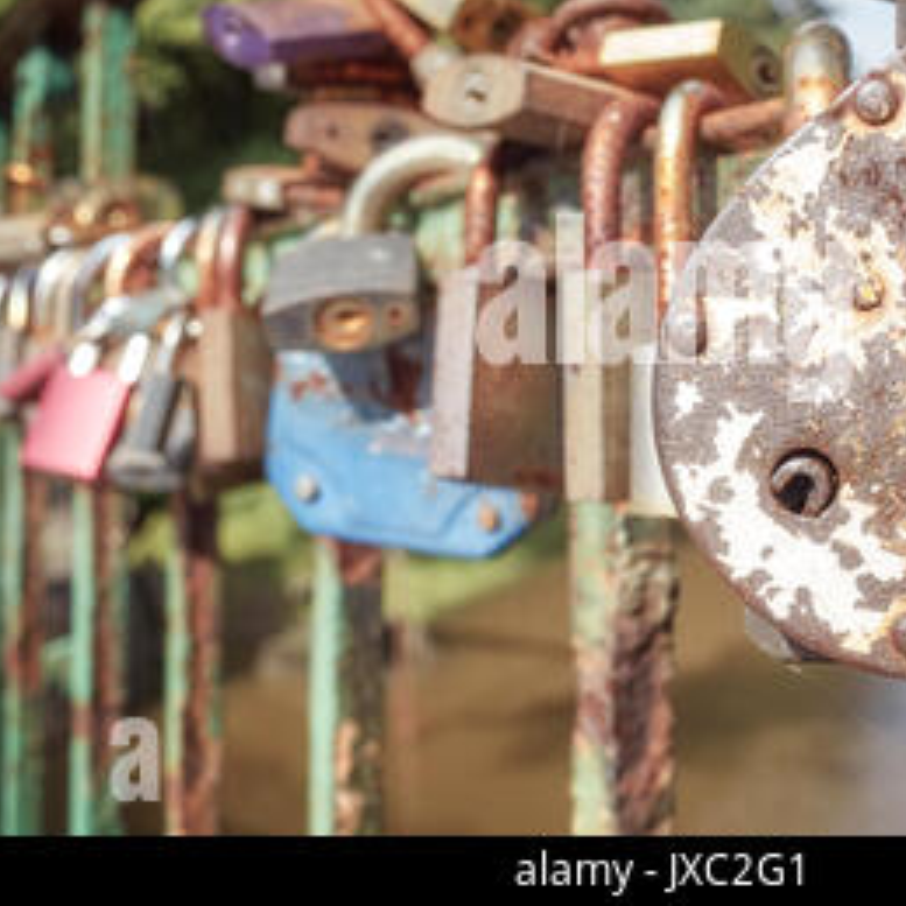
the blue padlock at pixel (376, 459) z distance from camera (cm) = 44.7
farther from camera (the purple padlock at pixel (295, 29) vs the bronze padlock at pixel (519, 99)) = purple padlock
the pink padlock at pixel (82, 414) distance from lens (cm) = 54.6
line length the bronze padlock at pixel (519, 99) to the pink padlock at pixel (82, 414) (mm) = 244
